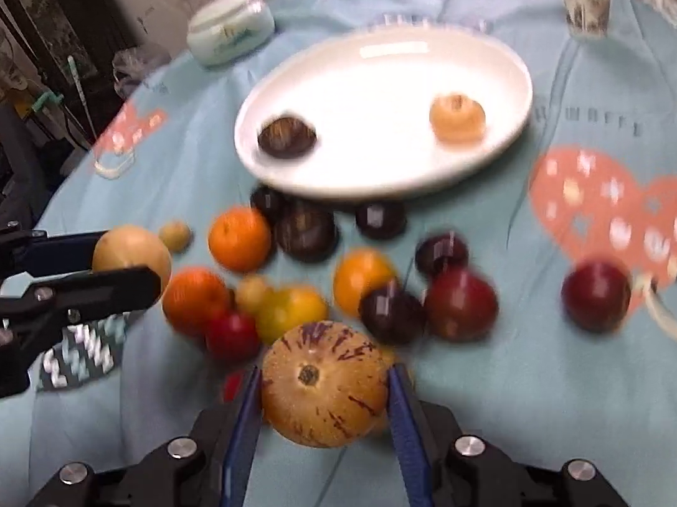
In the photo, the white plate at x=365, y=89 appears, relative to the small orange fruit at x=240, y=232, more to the right.
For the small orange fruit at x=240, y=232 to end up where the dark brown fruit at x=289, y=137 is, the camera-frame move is 2.7 centimeters to the right, 8.2 centimeters up and 3.9 centimeters forward.
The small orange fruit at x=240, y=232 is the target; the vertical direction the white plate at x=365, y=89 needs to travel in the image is down.
